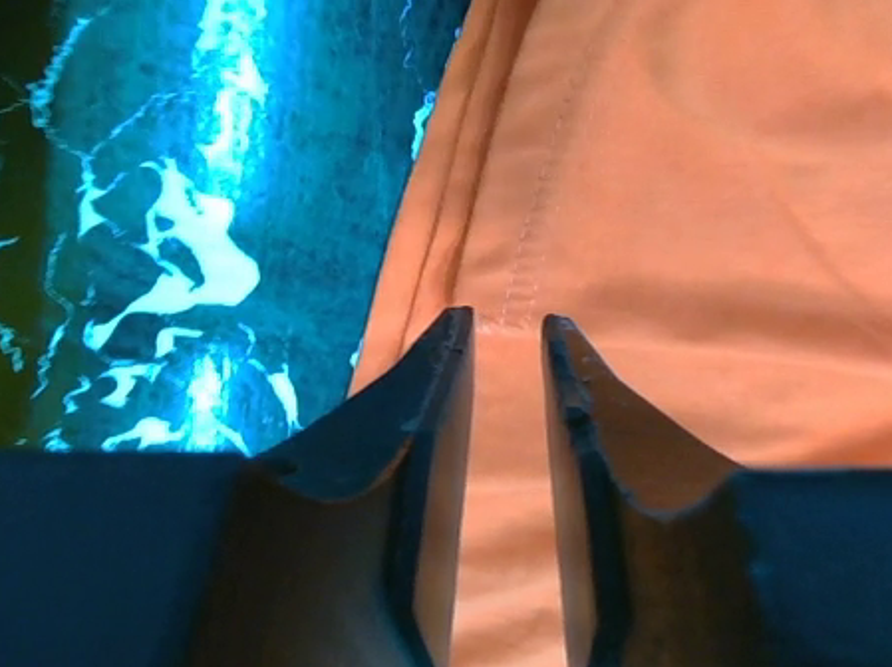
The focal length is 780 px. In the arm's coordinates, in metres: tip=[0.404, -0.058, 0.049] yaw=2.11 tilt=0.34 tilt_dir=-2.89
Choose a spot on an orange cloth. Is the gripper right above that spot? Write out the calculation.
Orange cloth: pixel (795, 128)
Going straight down, the gripper lands at: (495, 239)
Offset right in the image ≈ 0.065 m
Offset up in the image ≈ 0.026 m
Image right, in the arm's axes = (cos(yaw), sin(yaw)) = (cos(2.11), sin(2.11)) = (-0.513, 0.858)
Image up, in the arm's axes = (-sin(yaw), cos(yaw)) = (-0.858, -0.513)
Move = offset right × image right + offset up × image up = 0.065 × (-0.513, 0.858) + 0.026 × (-0.858, -0.513) = (-0.056, 0.042) m
Goal = tip + move = (0.404, -0.058) + (-0.056, 0.042) = (0.348, -0.016) m
Length of the move = √((-0.056)² + 0.042²) = 0.070 m
Lined up (within 0.02 m)? 0.070 ≥ 0.02, so no
